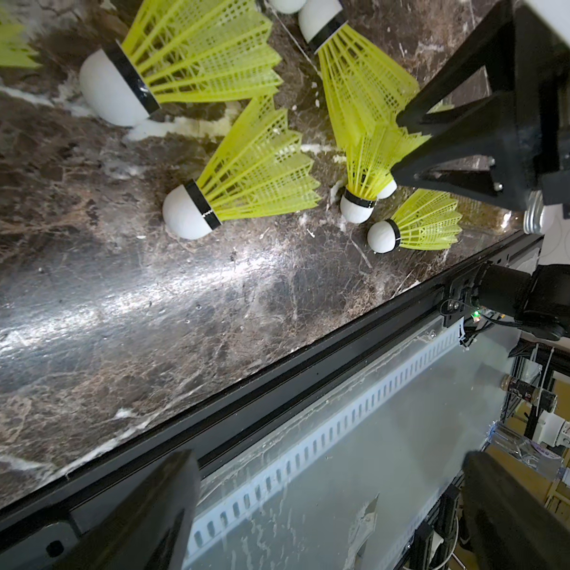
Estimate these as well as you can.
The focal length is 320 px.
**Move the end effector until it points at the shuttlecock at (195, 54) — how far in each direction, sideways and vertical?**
Left: 0.054 metres, up: 0.108 metres.

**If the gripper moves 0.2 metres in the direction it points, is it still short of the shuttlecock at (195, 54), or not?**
No.

